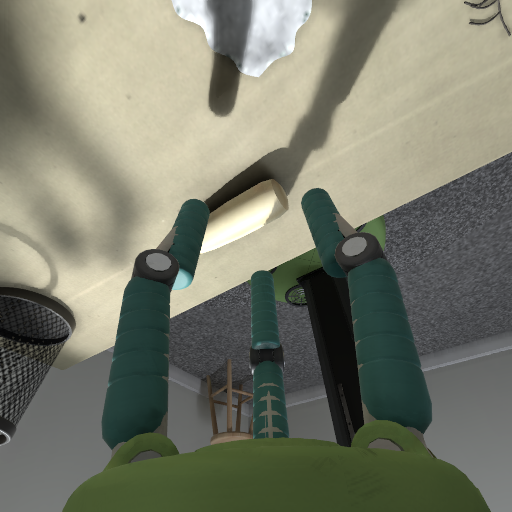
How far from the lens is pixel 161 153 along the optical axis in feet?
0.506

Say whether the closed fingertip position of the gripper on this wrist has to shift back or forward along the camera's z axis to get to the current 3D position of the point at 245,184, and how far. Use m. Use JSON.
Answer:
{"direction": "forward", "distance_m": 0.038}

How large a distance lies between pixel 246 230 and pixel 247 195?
22 millimetres

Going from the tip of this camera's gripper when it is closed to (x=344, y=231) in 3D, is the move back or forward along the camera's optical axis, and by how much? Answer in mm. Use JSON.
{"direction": "back", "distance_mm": 37}

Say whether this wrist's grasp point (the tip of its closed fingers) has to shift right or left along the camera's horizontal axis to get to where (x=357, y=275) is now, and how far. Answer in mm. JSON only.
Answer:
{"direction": "right", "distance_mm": 29}

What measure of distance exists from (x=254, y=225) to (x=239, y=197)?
0.019 m

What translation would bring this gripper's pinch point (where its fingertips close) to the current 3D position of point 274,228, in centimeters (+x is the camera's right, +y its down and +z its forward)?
(1.3, -1.5, 6.2)

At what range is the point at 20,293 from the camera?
0.732 feet

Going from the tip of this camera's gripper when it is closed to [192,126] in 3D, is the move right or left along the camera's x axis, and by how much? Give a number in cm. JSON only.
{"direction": "left", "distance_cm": 3.7}

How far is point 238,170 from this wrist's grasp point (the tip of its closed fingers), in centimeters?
5.9

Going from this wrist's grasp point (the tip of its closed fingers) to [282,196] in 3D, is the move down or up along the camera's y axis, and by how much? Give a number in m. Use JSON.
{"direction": "up", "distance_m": 0.030}

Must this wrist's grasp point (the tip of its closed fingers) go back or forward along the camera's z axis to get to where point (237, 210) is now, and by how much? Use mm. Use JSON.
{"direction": "forward", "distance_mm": 27}

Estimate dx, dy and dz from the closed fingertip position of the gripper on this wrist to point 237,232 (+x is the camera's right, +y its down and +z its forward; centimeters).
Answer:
(-1.3, -1.0, 3.3)

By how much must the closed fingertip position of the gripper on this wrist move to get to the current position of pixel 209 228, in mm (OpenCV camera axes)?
(-31, -13, 36)

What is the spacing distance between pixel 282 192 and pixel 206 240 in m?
0.058

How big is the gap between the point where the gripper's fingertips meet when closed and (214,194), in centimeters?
6.3

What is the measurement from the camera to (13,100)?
135 millimetres

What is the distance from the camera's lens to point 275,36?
118mm

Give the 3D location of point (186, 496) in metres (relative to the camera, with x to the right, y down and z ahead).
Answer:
(-0.008, 0.029, 0.031)

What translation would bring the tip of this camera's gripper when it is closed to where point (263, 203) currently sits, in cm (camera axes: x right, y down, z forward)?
(0.3, -2.5, 2.0)
